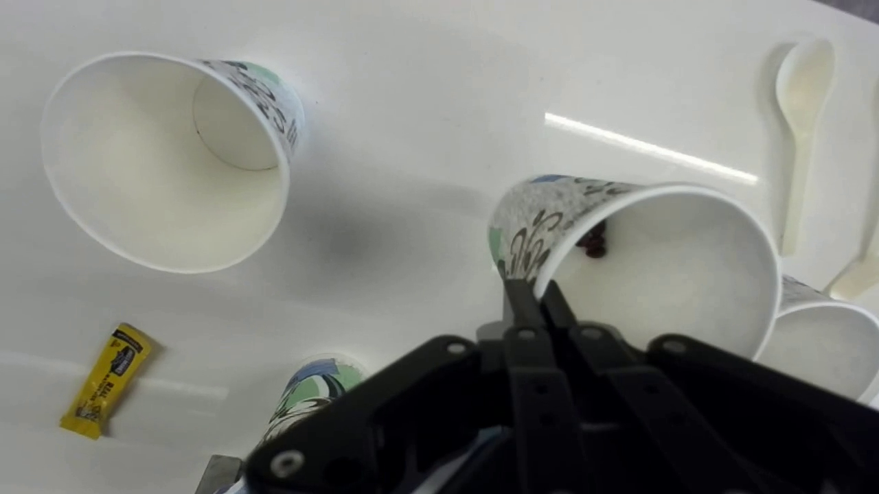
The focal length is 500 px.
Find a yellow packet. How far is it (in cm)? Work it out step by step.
Pixel: (126, 350)
Edge pixels: (91, 373), (121, 391)
Span in the image = √((121 - 91)² + (391 - 373)²) = 35 px
True span ≈ 2.5 cm
Distance = focal length · true span / span in the image = 500 · 2.5 / 35 = 35.7 cm
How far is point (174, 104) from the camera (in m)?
0.27
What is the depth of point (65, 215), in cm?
31.6
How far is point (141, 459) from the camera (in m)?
0.41
